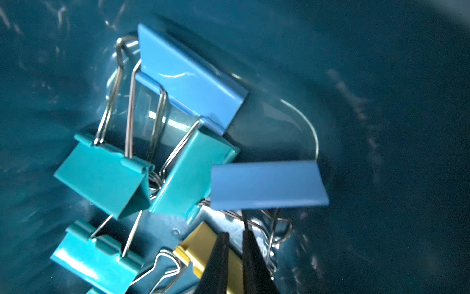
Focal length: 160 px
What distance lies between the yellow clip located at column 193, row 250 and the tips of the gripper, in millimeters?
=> roughly 23 millimeters
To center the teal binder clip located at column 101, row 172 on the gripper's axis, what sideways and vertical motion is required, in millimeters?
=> 71 millimeters left, 37 millimeters up
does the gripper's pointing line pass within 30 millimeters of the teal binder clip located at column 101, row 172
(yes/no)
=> no
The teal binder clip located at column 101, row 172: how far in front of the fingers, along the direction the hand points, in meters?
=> roughly 0.011 meters
